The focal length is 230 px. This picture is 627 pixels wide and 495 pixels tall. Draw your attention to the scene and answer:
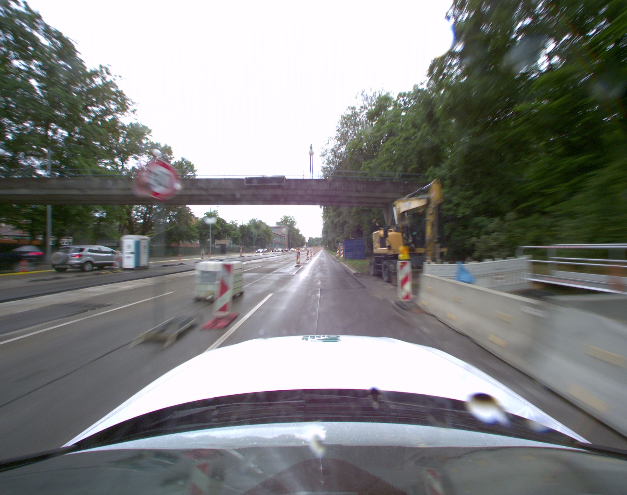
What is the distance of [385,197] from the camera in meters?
14.8

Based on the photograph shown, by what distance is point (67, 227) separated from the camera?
24.2 metres

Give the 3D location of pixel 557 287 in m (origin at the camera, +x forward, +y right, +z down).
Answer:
(6.88, 7.04, 1.19)

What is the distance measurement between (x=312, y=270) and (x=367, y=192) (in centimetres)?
638

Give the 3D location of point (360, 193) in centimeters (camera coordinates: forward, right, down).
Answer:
(1469, 267, -326)

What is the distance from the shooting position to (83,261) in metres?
14.1

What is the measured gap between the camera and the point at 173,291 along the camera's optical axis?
8.46m

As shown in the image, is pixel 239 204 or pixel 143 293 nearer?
pixel 143 293

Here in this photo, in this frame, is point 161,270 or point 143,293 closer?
point 143,293

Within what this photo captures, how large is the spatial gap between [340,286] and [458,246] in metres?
8.25

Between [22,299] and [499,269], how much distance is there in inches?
561

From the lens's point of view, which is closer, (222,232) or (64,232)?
(64,232)

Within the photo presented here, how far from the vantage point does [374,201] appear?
1598cm

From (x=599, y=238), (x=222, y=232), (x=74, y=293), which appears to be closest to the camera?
(x=599, y=238)

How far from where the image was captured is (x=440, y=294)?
5119 millimetres

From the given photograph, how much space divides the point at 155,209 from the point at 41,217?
75.2ft

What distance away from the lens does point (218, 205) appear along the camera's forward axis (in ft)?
60.0

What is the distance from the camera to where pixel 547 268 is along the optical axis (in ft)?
26.5

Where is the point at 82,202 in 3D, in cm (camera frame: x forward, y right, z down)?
(1673, -1676, -307)

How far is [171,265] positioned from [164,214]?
24.4m

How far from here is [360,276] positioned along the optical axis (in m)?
13.4

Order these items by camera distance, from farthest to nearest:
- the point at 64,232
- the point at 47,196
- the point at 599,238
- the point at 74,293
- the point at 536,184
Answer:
the point at 64,232
the point at 47,196
the point at 536,184
the point at 74,293
the point at 599,238

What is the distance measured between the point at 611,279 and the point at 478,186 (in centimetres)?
801
